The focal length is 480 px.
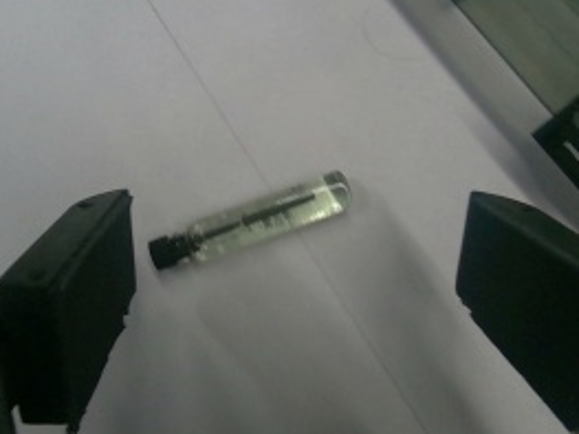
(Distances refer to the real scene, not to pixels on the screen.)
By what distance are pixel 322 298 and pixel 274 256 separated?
0.053 feet

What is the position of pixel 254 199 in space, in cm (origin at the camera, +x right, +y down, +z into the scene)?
(-1.0, -0.5, 12.7)

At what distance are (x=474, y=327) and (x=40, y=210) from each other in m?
0.12

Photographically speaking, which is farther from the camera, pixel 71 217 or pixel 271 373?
pixel 271 373

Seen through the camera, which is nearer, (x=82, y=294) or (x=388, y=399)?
(x=82, y=294)

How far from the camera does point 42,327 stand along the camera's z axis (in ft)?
0.20

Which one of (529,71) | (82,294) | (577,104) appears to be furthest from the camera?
(529,71)

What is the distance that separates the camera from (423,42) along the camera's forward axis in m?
0.14

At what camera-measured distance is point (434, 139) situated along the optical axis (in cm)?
13.3

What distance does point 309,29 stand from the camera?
5.56 inches

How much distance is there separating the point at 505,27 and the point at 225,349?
0.364ft

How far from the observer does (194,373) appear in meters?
0.12

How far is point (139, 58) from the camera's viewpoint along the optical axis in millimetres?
138

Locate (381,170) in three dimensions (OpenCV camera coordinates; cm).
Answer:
(2.5, -1.3, 13.1)

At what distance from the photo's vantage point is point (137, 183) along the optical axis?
0.424 ft

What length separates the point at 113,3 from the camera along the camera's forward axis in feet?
0.47

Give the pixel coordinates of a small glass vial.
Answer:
(260, 219)

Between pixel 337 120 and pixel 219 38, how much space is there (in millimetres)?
44
